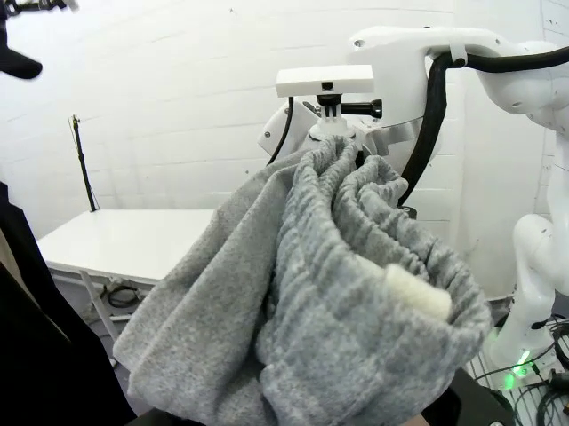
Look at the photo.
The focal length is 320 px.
* **lens-to-point at (44, 51) distance (m):** 1.66
* **Distance (the point at (216, 203), the point at (182, 140)) (m):** 0.44
* **estimated depth of the point at (182, 140) (m):** 1.84
* **farther item, the point at (32, 91) vs the point at (156, 242):** point at (32, 91)
